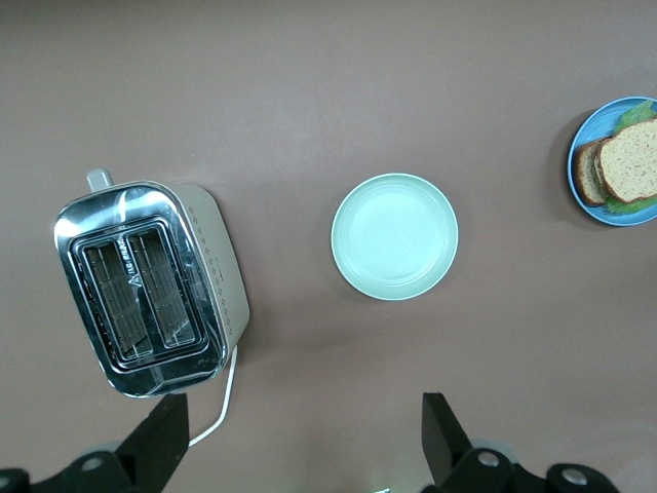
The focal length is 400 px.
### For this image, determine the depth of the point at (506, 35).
60.4 centimetres

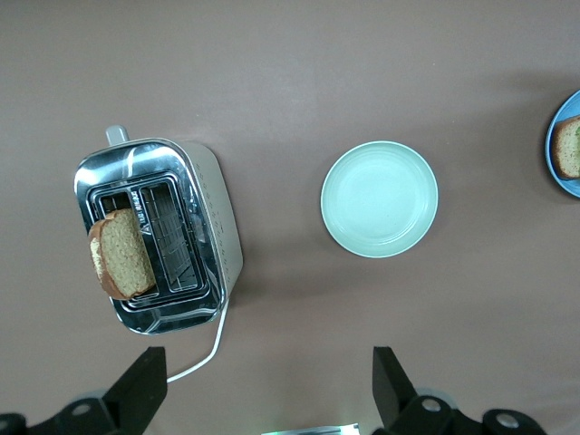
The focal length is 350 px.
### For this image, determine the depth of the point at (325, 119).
58.8 centimetres

